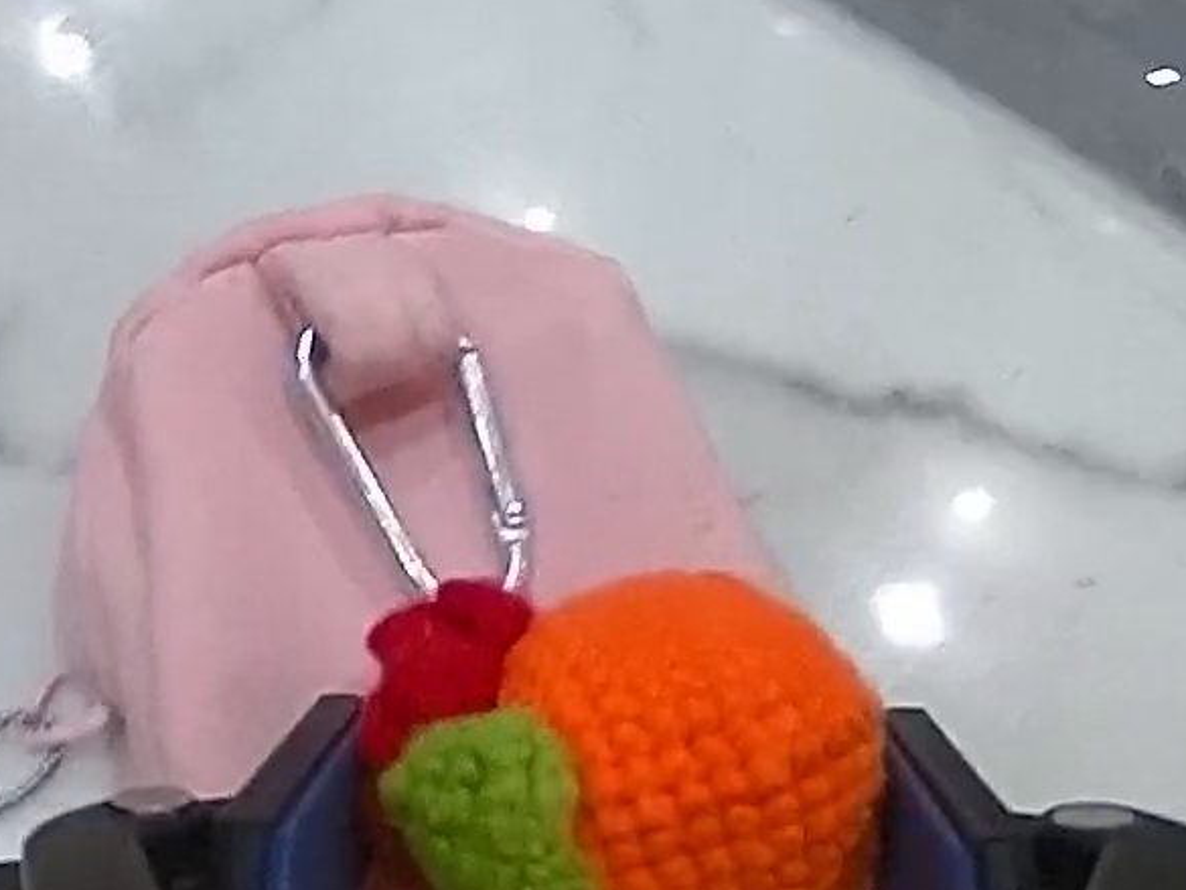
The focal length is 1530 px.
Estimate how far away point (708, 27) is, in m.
0.292
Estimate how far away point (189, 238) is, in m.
0.235
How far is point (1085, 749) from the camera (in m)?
0.219
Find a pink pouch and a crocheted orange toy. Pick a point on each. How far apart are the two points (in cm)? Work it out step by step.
Pink pouch: pixel (219, 588), depth ≈ 16.0 cm
Crocheted orange toy: pixel (625, 789), depth ≈ 10.8 cm
Gap across the image ≈ 4.5 cm
Depth gap = 16.0 − 10.8 = 5.2 cm
Total distance = √(gap across the image² + depth gap²) = √(4.5² + 5.2²) = 6.9 cm
